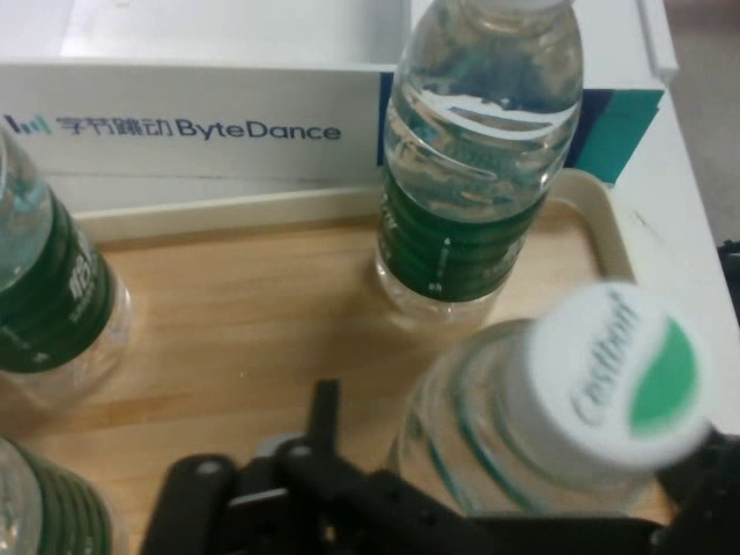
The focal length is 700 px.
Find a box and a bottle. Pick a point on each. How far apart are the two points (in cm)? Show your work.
Box: pixel (145, 103), depth: about 29.9 cm
Bottle: pixel (483, 109), depth: about 19.8 cm
Offset across the image: about 13.0 cm
Depth offset = 29.9 - 19.8 = 10.1 cm
Distance = sqrt(offset across the image^2 + depth offset^2) = sqrt(13.0^2 + 10.1^2) = 16.5 cm
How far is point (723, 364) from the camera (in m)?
0.314
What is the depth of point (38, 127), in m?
0.314
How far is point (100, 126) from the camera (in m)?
0.313
